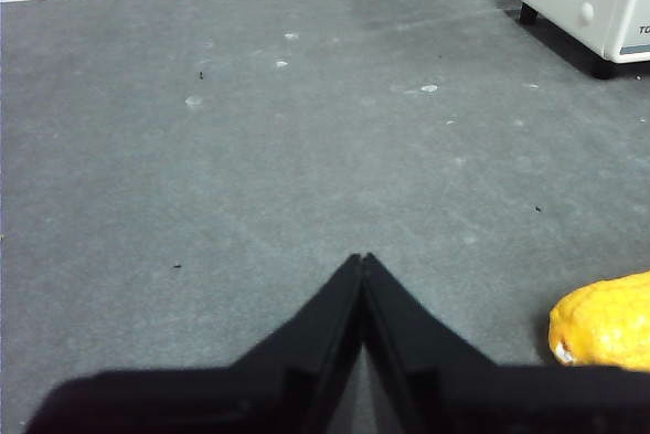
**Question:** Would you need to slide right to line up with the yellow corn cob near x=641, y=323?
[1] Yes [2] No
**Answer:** 1

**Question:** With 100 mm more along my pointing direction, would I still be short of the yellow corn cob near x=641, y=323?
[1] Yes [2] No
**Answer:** 2

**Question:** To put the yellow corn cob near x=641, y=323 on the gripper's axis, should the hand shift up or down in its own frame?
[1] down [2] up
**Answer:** 1

